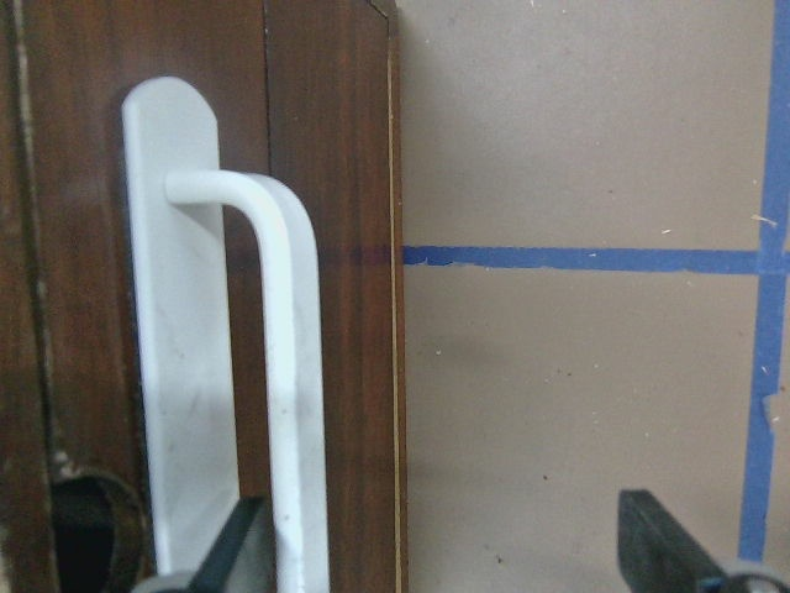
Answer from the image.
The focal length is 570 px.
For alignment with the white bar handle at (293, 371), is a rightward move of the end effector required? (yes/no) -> no
